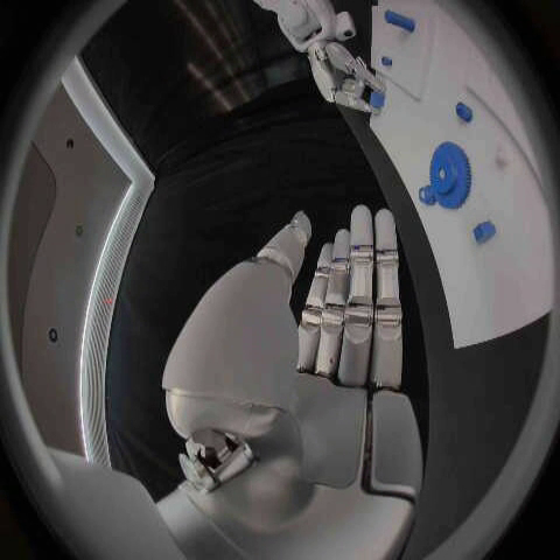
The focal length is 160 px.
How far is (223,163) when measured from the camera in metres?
1.030

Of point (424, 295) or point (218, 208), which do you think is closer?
point (424, 295)

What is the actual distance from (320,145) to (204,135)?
3.409 ft

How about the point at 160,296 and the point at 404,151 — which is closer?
the point at 404,151

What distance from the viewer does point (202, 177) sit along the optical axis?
1.022 meters

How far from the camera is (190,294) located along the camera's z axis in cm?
69.1

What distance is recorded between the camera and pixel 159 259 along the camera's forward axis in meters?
0.813

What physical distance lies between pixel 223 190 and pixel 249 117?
71.5cm

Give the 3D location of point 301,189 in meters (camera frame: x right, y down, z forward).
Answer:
(0.099, -0.383, 0.786)

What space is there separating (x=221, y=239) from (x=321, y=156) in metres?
0.720

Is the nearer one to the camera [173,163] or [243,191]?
[243,191]

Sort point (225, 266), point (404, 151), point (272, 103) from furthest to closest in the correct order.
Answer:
1. point (272, 103)
2. point (225, 266)
3. point (404, 151)

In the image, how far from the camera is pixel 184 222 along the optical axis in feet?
2.888

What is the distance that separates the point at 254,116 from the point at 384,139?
53.33 inches

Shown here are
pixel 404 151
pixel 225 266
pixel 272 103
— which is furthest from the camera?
pixel 272 103

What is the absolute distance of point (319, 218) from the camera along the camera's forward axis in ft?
2.306

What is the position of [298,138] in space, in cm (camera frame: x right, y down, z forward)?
(11.1, -82.2, 97.5)

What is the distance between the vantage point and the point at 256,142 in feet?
3.432

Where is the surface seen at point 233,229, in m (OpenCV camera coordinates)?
(-0.250, -0.209, 0.777)

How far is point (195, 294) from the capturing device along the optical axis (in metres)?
0.687

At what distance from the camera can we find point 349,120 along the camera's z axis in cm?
36.3

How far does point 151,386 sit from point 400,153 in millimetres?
1092

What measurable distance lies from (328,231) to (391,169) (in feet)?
1.428
